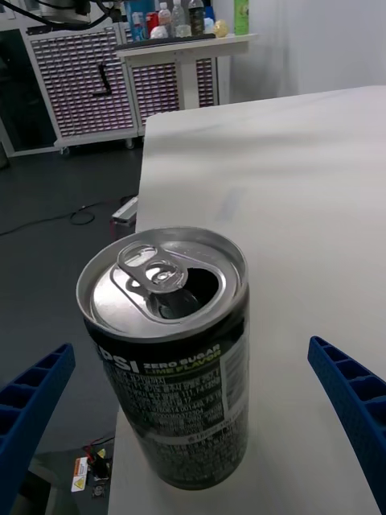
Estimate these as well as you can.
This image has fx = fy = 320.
Please tell me the depth of the can at <172, 327> as seen from the camera. In inches, please. Round it. 3
Is the width of the can at <172, 327> above 1in? True or false? true
